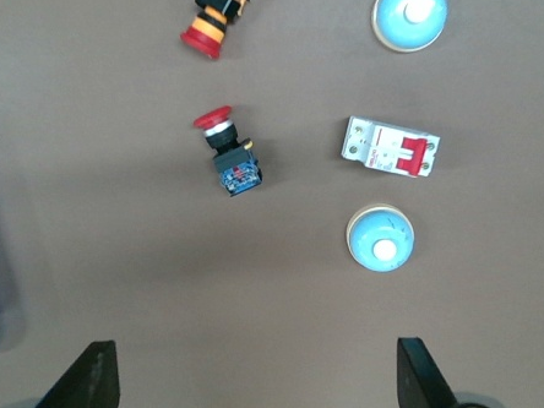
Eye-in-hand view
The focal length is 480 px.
Order the spot at pixel (436, 310) and the spot at pixel (507, 83) by distance to the camera: which is closest?
[a] the spot at pixel (436, 310)
[b] the spot at pixel (507, 83)
-> [b] the spot at pixel (507, 83)
How far is the spot at pixel (366, 384) from where the picture was taken?
[a] 882 millimetres
[b] 299 millimetres
[c] 513 millimetres
-> [c] 513 millimetres
In this picture, how far from the camera is the spot at pixel (126, 295)?
[a] 504 millimetres
[b] 1100 millimetres
[c] 2402 millimetres
[d] 231 millimetres
-> [a] 504 millimetres
Give the depth of the spot at pixel (264, 192) relative to the camera.
[a] 465 millimetres
[b] 815 millimetres
-> [a] 465 millimetres
